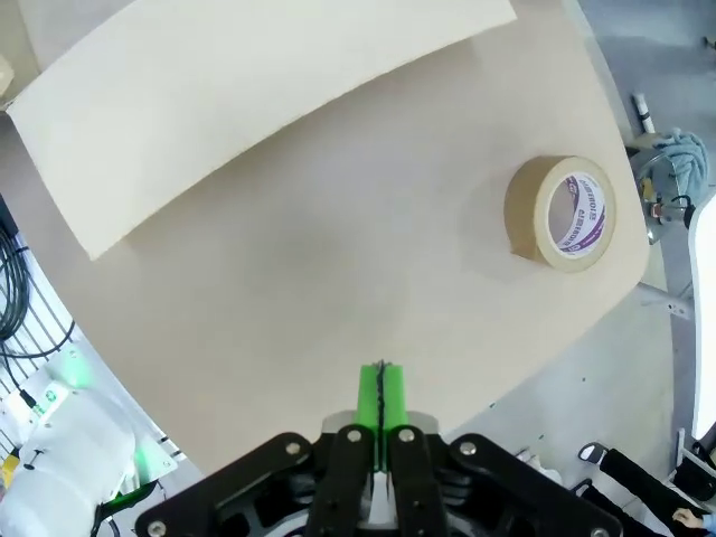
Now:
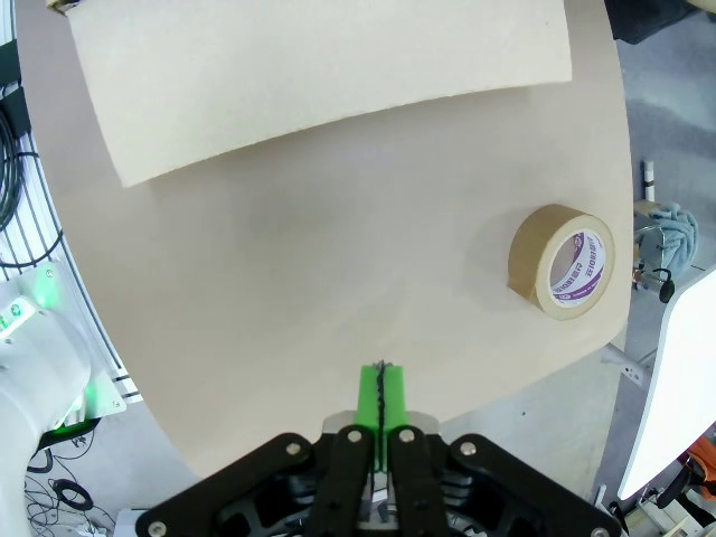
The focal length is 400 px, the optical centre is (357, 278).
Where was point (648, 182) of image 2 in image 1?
[643, 115]
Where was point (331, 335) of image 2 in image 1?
[345, 347]
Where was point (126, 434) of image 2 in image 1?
hidden
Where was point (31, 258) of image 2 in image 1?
[54, 344]
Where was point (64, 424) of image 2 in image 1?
[120, 493]
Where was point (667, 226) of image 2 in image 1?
[673, 152]
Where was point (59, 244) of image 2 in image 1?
[75, 325]
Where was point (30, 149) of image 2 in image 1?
[25, 244]
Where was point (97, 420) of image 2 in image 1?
[154, 483]
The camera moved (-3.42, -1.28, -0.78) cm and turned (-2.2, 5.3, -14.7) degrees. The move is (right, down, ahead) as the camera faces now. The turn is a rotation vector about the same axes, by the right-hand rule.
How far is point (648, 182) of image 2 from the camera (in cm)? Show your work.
Match in image 1: (643, 115)
Lens distortion: too large to triangulate
Estimated depth ≈ 146.6 cm
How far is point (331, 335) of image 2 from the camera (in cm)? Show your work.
Match in image 1: (345, 347)
Lens distortion: small
Without the rotation = (345, 347) rotated by (2.2, -5.3, 14.7) degrees = (293, 322)
Disparity in x = 293 - 331 = -38 px
Pixels from centre = 293 - 357 = -64 px
Depth = (focal length · move right - pixels from centre · move ahead) / disparity = (400 · (-3.42) - (-64) · (-0.78)) / (-38) = (-1368 - 49.92) / (-38) = -1417.92 / (-38) = 37.3 cm
